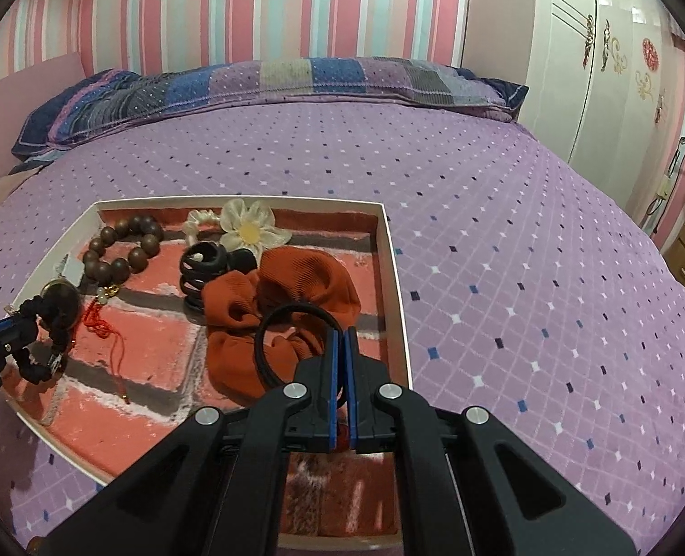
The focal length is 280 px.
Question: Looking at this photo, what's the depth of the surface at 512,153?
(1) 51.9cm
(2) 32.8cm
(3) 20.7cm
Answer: 1

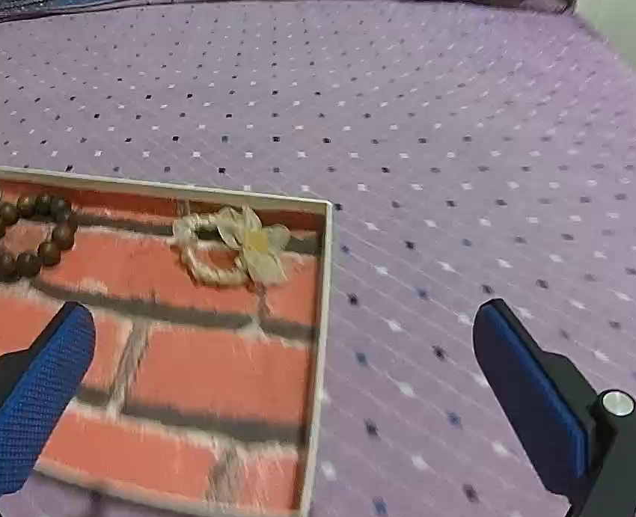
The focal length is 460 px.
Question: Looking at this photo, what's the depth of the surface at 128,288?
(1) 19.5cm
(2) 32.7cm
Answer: 2

